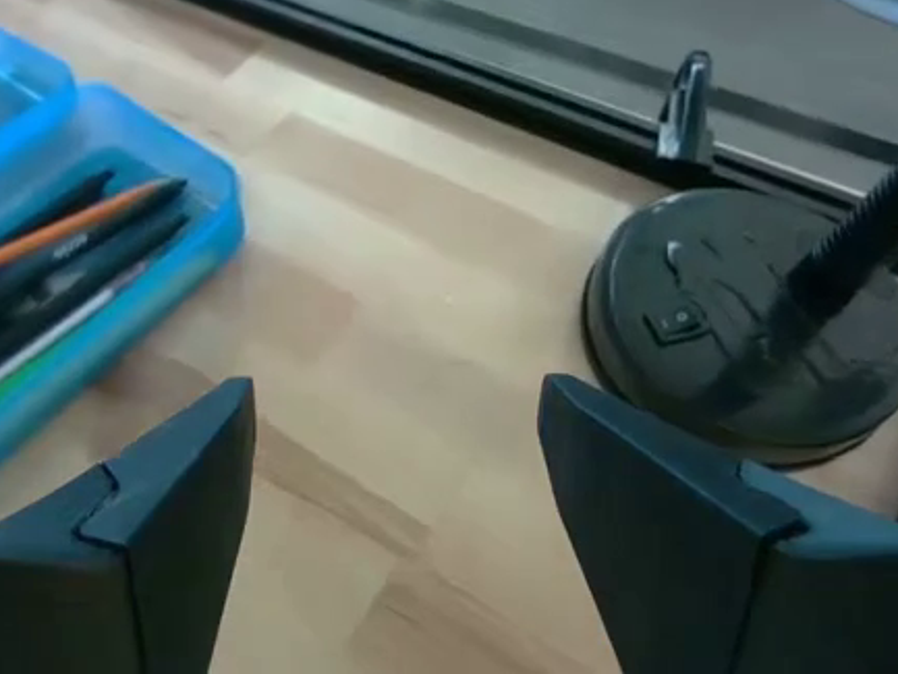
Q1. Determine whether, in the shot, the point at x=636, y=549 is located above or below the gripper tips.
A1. Below

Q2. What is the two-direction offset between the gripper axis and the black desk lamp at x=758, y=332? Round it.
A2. 15cm to the right, 5cm down

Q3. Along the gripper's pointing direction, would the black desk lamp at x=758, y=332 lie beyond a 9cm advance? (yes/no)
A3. Yes

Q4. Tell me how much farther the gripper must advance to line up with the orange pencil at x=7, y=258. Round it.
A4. 22cm

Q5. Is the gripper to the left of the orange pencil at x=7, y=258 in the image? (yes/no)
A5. No

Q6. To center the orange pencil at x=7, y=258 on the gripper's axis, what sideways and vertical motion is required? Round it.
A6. 18cm to the left, 4cm down

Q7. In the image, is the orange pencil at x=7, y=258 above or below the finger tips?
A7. Above

